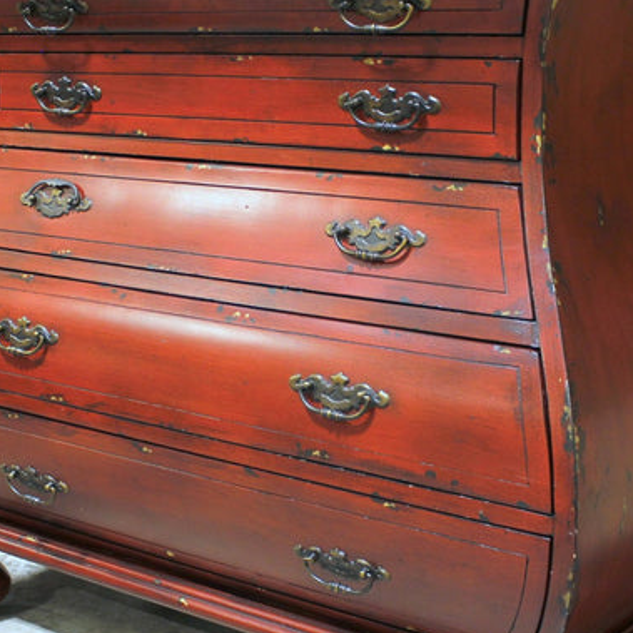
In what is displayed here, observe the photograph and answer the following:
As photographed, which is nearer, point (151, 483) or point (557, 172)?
point (557, 172)

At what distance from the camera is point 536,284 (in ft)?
4.72

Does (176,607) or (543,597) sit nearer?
(543,597)

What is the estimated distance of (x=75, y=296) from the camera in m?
1.81

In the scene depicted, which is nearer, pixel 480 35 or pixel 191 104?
pixel 480 35

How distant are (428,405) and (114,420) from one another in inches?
20.1

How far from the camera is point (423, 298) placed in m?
1.52

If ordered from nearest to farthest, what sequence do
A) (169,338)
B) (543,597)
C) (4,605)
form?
(543,597) → (169,338) → (4,605)

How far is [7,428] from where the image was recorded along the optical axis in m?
1.91

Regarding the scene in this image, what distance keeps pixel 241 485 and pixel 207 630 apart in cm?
54

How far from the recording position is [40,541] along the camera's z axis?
200cm

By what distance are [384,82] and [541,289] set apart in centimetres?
34

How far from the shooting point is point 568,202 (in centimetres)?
149

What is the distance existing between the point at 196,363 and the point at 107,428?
0.20 meters

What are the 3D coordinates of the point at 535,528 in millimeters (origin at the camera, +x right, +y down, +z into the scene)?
(251, 243, 1424)

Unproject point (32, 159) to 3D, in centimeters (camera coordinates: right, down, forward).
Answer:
(-44, -24, 195)

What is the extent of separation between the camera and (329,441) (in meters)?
1.57

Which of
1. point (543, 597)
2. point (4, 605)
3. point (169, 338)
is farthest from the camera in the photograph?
point (4, 605)

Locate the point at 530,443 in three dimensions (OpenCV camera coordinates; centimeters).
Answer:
(24, 14, 141)

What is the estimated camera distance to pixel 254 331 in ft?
5.34

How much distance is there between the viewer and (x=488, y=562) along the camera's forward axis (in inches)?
58.0

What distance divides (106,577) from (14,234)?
54cm

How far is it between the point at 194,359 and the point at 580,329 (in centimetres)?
53
